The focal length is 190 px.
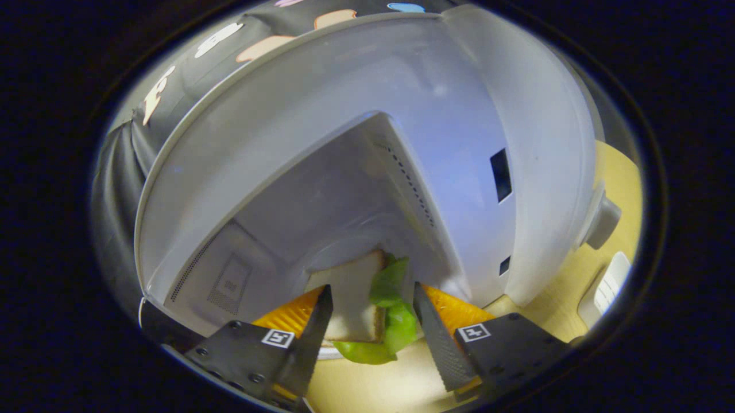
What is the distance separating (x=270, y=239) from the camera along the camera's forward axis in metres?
0.260

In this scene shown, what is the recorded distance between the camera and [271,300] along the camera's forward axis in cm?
23.5

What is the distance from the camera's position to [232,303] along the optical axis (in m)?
0.183

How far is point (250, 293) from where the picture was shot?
0.226 metres

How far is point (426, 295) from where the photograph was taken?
0.334 ft

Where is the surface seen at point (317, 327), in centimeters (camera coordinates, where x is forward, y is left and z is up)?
(8.1, 2.8, -7.4)

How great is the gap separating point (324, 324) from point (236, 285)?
0.734 feet

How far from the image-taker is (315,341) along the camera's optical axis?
0.233ft

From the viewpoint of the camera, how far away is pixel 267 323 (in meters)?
0.068

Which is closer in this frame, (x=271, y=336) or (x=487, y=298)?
(x=271, y=336)

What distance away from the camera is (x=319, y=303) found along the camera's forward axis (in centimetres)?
10.0

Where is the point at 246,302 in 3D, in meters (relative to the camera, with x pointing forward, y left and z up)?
(0.207, 0.192, -0.161)

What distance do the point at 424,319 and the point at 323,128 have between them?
12.1 cm

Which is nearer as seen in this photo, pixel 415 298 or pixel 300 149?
pixel 300 149

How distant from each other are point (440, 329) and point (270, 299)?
27.6cm

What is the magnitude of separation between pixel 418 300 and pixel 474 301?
0.068 meters
